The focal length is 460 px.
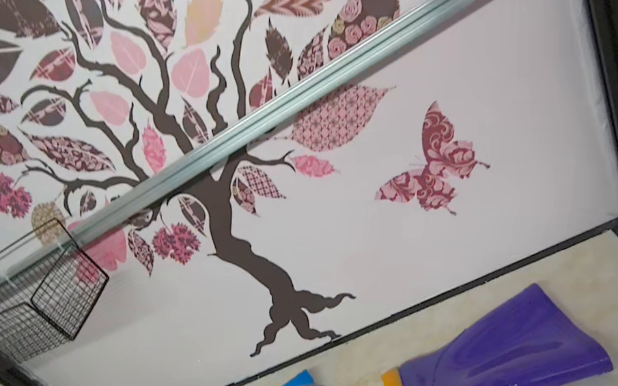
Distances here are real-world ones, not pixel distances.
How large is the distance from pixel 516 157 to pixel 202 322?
664mm

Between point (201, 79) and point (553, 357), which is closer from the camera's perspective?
point (553, 357)

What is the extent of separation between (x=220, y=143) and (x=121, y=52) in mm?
182

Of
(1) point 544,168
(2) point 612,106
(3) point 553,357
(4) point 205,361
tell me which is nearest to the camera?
(3) point 553,357

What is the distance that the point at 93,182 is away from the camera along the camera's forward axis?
792mm

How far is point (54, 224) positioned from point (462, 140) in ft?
2.357

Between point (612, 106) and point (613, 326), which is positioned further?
point (612, 106)

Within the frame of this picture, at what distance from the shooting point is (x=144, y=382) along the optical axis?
1001 mm

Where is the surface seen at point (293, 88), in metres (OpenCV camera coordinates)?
(-0.022, -0.142, 0.712)

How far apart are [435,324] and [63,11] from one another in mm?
725

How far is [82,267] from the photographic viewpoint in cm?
84.0

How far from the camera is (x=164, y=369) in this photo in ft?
3.232

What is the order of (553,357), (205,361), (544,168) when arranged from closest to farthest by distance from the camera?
(553,357)
(544,168)
(205,361)

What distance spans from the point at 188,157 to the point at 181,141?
2.6cm

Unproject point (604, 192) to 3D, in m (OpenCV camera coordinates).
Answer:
(0.505, 0.002, 0.775)

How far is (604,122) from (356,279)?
1.566 feet

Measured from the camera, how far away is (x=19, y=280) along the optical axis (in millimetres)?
847

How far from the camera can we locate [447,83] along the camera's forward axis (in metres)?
0.717

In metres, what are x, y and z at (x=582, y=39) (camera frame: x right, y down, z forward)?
(0.396, -0.202, 0.682)

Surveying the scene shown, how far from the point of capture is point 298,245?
33.43 inches

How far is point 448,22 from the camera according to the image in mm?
679

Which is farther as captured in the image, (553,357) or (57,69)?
(57,69)

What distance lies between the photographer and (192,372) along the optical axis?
98.9 cm
